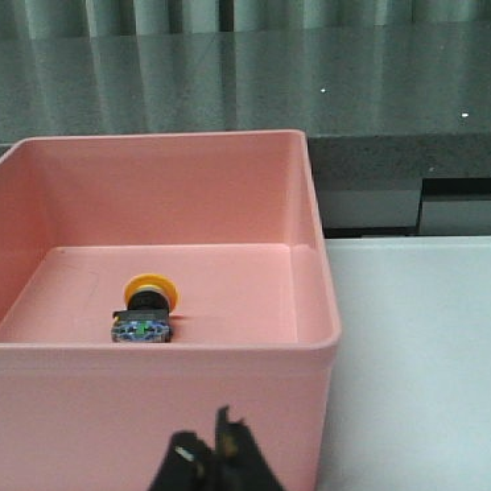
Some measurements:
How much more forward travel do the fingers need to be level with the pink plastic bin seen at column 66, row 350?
15.4 centimeters
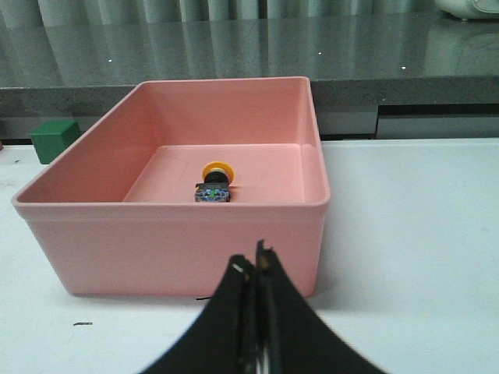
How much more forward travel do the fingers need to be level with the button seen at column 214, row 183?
30.4 centimeters
